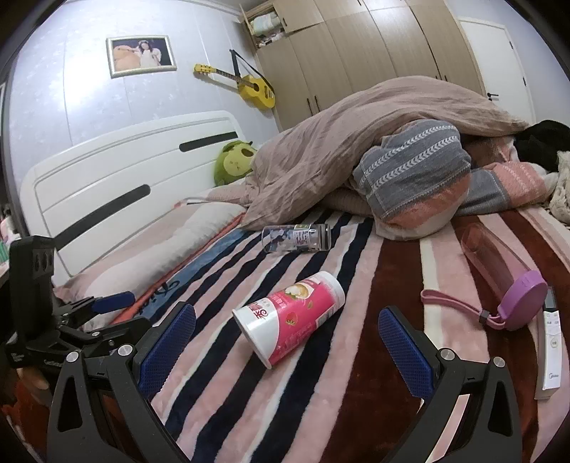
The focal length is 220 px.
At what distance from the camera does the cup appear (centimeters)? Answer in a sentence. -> The depth of the cup is 22.5 cm.
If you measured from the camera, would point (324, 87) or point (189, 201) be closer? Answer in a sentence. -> In the comparison between point (324, 87) and point (189, 201), the closer to the camera is point (189, 201).
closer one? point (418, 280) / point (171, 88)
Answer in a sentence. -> Of point (418, 280) and point (171, 88), the shallower in depth is point (418, 280).
